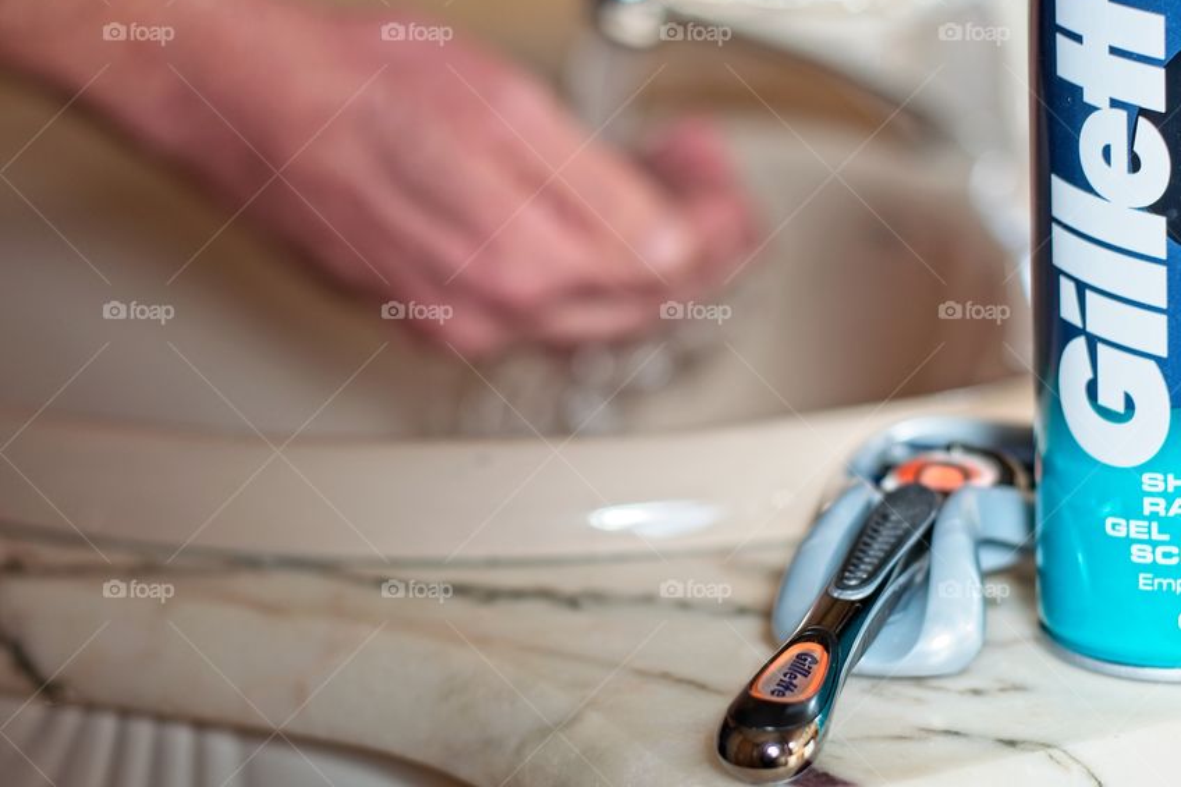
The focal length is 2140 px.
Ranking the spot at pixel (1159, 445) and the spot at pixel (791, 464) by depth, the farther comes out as the spot at pixel (791, 464).
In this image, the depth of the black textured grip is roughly 428 mm.
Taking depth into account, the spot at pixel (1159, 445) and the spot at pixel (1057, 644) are 50 mm apart.
